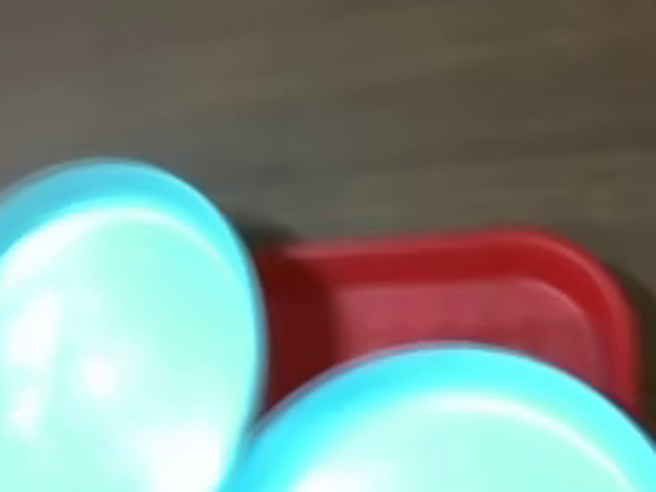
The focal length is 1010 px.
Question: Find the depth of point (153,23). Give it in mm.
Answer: 538

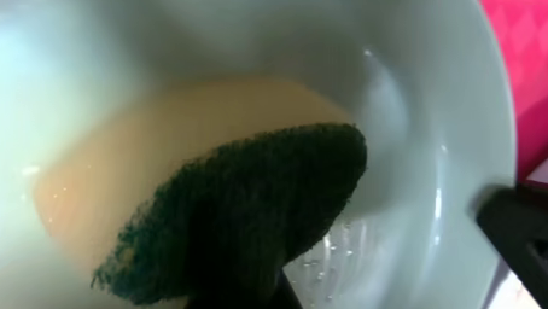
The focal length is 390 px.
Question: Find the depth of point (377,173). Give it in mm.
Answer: 117

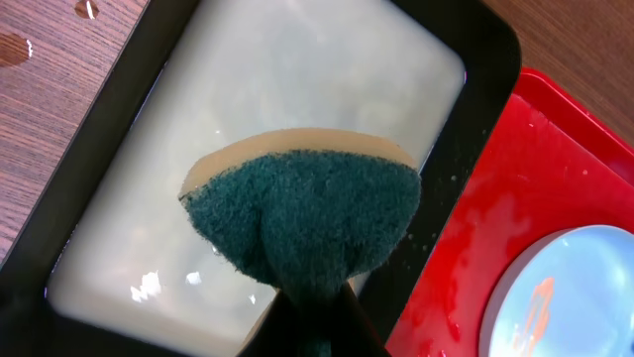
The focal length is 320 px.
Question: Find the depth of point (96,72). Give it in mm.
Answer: 170

